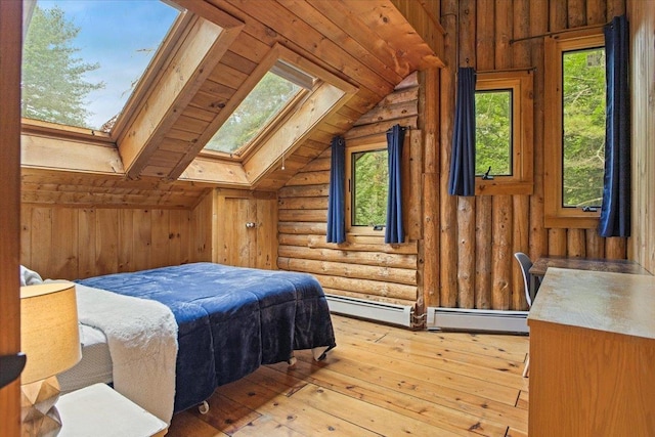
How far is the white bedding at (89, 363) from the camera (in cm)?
158.8
